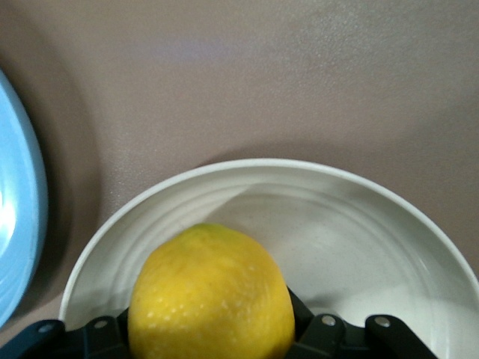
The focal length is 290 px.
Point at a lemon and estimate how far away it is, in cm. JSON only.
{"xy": [210, 297], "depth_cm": 9.6}
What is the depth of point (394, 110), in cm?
12.9
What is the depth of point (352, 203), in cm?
13.0
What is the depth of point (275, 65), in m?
0.129
